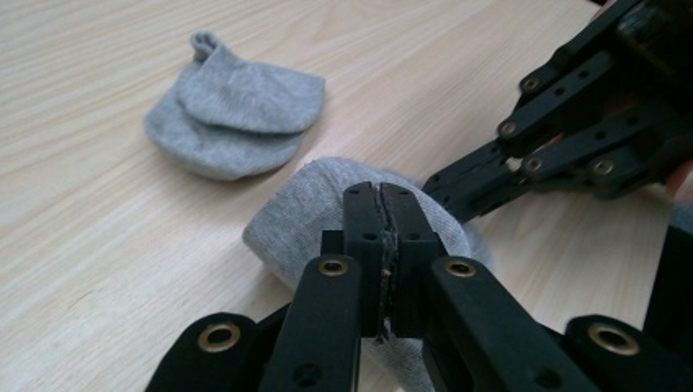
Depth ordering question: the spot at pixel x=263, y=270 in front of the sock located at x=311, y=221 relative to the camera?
nope
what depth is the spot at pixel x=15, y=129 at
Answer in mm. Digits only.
167
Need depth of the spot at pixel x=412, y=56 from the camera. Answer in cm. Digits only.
25.7
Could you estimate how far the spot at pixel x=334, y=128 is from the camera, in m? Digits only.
0.202
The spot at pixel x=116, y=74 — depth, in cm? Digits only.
19.9
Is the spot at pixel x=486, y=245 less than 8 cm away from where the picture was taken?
nope
